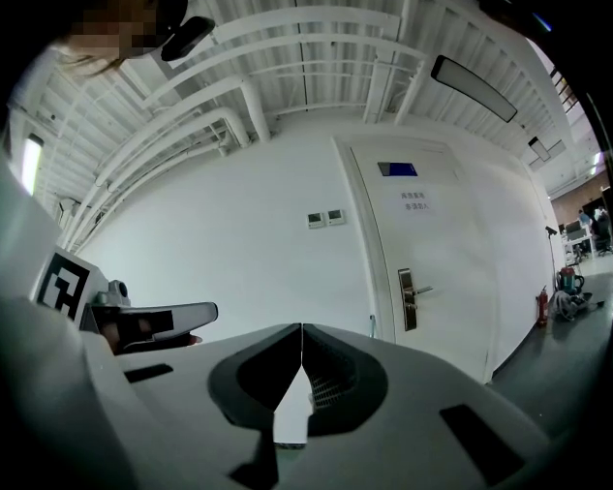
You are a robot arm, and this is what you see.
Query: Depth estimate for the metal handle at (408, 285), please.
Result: 669 mm
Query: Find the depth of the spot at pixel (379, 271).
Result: 690 mm
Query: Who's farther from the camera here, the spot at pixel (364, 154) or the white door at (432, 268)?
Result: the spot at pixel (364, 154)
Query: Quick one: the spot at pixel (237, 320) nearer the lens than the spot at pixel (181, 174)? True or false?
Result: true
